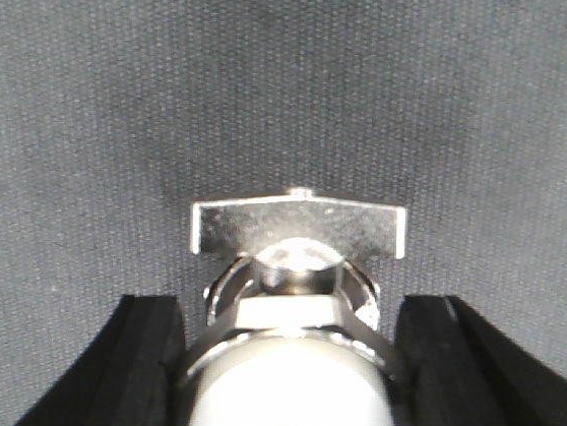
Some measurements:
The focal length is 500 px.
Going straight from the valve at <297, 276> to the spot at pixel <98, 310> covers ten centimetres.
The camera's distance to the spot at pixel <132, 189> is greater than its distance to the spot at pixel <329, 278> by six centimetres.
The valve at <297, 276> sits eleven centimetres from the camera.
